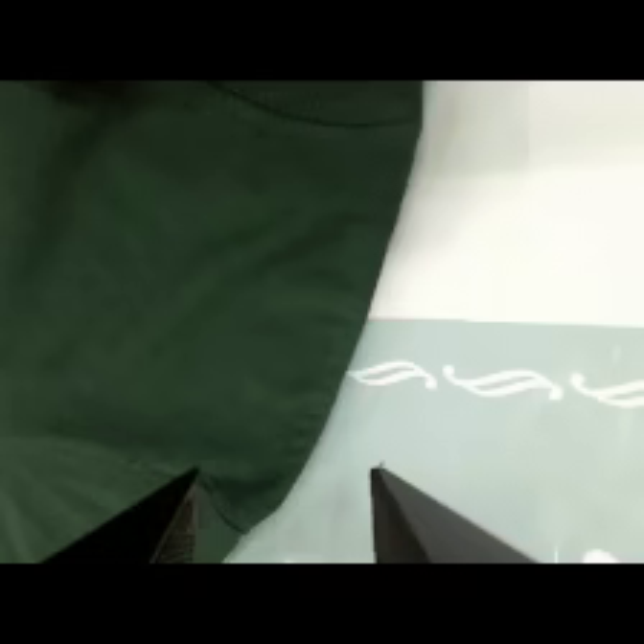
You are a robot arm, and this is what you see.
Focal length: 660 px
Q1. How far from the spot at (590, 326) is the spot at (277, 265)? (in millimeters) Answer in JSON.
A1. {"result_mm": 92}

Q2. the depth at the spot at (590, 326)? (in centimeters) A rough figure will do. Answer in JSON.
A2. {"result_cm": 18}

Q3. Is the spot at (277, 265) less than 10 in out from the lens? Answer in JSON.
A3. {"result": true}

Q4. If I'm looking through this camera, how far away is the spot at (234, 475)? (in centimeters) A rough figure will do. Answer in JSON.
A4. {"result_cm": 25}

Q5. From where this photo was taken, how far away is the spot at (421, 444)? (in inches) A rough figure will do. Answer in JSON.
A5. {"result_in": 9}

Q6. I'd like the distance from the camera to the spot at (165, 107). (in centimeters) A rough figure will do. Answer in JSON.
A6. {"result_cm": 20}

